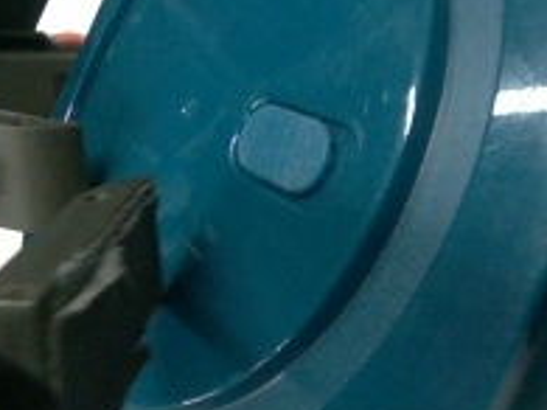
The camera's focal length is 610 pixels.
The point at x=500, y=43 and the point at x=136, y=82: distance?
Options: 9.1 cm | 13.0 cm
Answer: 9.1 cm
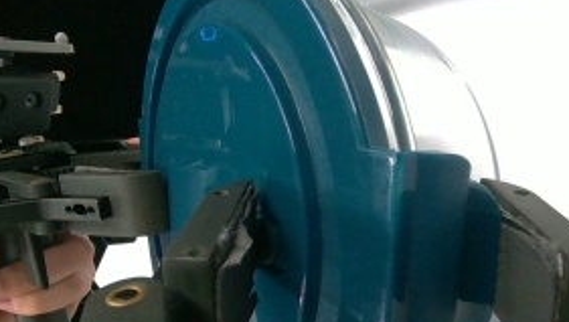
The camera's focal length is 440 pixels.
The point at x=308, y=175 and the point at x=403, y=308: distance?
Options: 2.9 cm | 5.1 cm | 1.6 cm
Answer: 2.9 cm
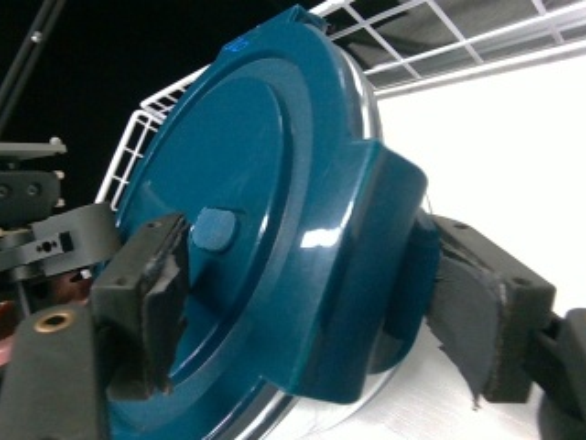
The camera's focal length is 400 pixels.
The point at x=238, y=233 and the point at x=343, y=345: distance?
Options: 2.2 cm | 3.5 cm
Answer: 3.5 cm
